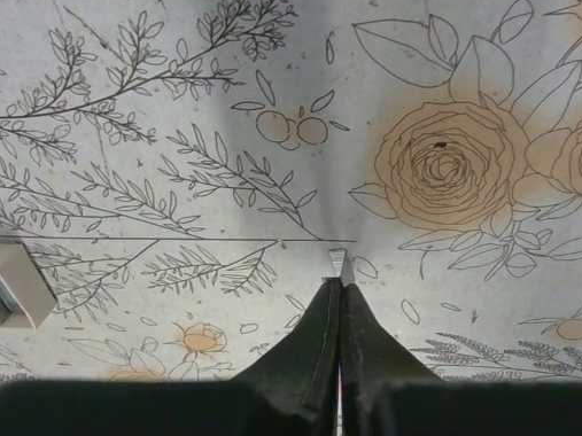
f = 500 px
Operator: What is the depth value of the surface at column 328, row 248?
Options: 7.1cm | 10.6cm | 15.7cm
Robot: 15.7cm
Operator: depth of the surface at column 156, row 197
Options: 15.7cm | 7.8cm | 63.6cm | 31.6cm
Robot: 15.7cm
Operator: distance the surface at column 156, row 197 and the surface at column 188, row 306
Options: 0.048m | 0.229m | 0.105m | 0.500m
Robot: 0.048m
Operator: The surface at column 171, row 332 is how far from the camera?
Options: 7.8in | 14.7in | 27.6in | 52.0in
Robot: 7.8in
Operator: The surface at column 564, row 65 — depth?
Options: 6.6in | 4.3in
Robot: 4.3in
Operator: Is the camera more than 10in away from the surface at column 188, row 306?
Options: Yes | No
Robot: No
